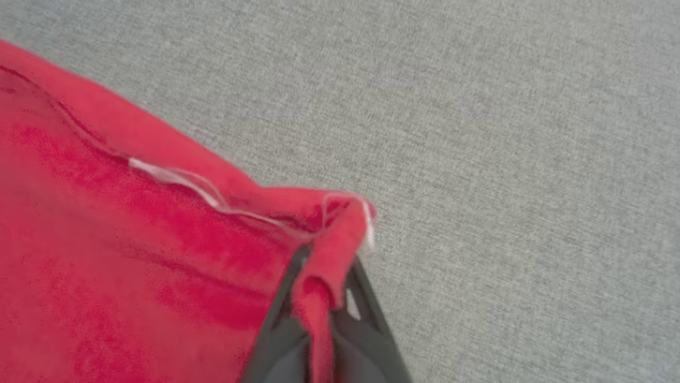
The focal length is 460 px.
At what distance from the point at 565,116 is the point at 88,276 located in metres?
0.191

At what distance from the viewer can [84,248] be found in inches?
5.74

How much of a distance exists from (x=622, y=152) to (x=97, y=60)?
214mm

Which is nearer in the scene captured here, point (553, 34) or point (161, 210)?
point (161, 210)

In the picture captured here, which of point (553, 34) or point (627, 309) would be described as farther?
point (553, 34)

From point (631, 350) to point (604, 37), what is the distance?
0.457 ft

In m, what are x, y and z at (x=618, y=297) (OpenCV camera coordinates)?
(0.100, 0.038, 0.169)

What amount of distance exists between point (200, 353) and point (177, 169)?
6.0 centimetres

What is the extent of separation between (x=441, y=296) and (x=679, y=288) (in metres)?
0.091

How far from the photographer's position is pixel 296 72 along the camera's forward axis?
0.188 m

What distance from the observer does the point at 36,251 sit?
144 millimetres

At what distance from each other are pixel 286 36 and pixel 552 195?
0.405ft

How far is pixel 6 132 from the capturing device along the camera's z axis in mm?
156

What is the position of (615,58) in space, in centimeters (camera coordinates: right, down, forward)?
(12.3, -5.9, 21.6)

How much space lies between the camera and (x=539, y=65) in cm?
20.7

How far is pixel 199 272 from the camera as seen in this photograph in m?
0.145

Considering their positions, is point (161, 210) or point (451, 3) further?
point (451, 3)

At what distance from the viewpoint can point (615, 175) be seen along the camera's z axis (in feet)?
0.620

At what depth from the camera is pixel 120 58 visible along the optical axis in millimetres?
181

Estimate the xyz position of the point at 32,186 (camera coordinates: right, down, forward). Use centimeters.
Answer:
(-10.6, -0.2, 15.1)

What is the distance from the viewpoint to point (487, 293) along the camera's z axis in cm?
16.3
